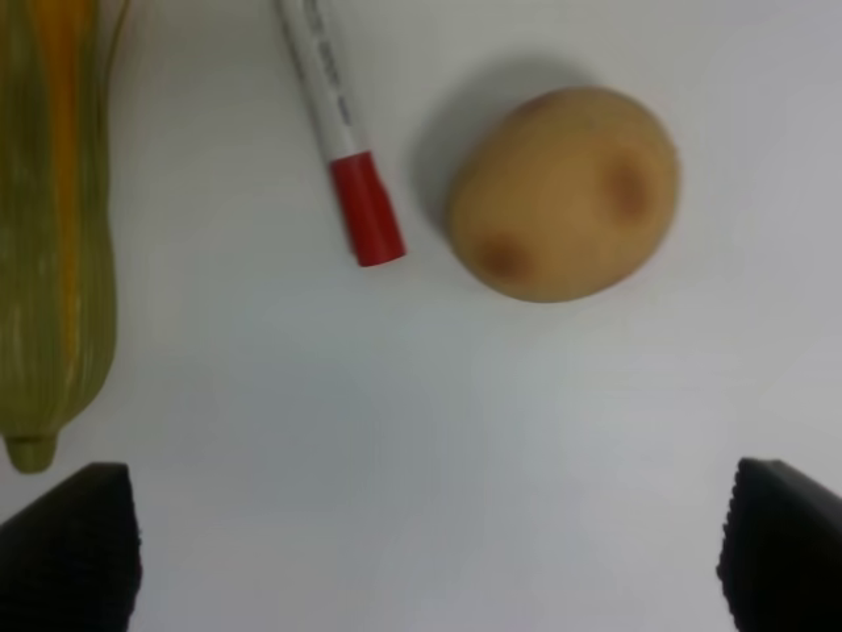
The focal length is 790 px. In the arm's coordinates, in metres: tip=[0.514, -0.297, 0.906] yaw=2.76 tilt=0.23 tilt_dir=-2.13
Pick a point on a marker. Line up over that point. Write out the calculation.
Marker: at (363, 198)
Going straight down, the gripper lands at: (411, 327)
Gap right in the image ≈ -0.017 m
Gap up in the image ≈ 0.047 m
Image right, in the arm's axes = (cos(yaw), sin(yaw)) = (cos(2.76), sin(2.76)) = (-0.928, 0.372)
Image up, in the arm's axes = (-sin(yaw), cos(yaw)) = (-0.372, -0.928)
Move = gap right × image right + gap up × image up = -0.017 × (-0.928, 0.372) + 0.047 × (-0.372, -0.928) = (-0.002, -0.050) m
Target = tip + move = (0.514, -0.297) + (-0.002, -0.050) = (0.512, -0.347) m
Distance to move = √((-0.002)² + (-0.050)²) = 0.050 m
Lined up already (within 0.02 m)? 0.050 ≥ 0.02, so no
